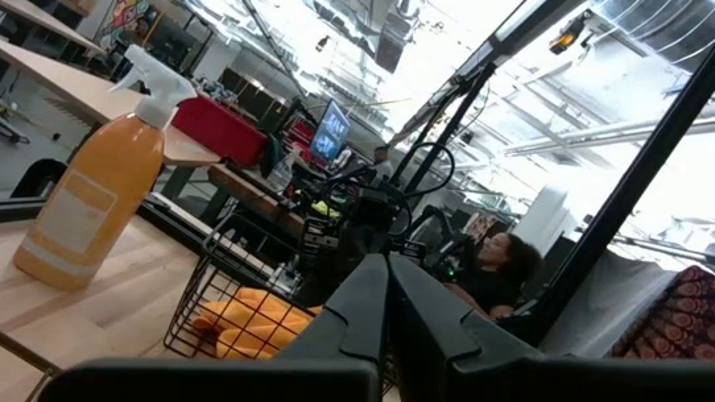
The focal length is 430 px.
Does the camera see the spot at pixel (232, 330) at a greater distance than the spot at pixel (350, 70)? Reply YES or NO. NO.
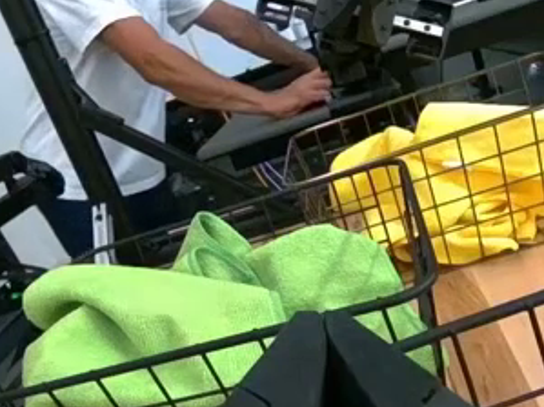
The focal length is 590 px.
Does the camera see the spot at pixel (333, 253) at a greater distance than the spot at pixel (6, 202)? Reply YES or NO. NO.
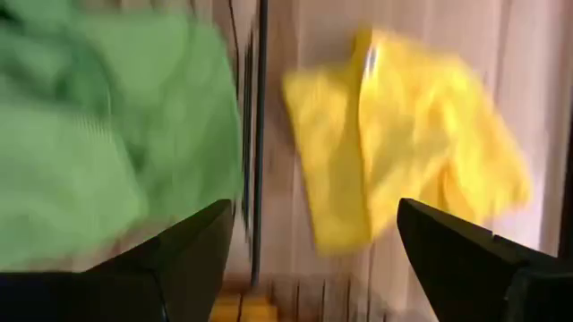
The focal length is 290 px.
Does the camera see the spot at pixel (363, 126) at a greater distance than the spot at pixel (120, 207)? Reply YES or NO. YES.
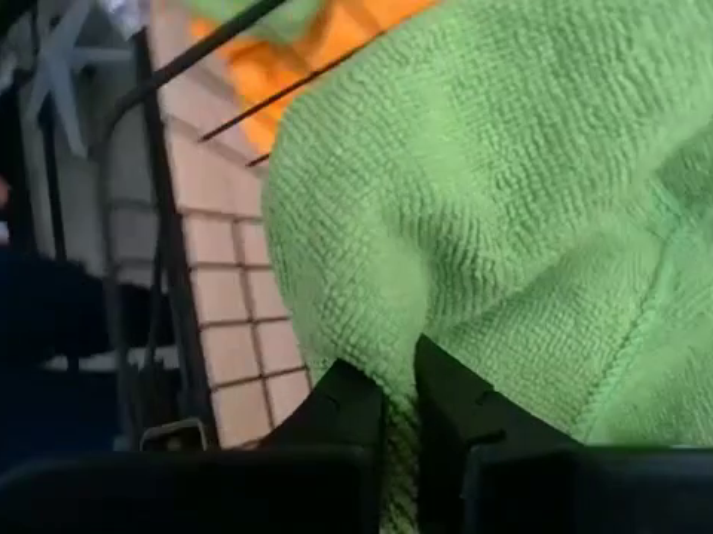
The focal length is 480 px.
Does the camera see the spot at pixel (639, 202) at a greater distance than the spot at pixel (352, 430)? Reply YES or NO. YES.
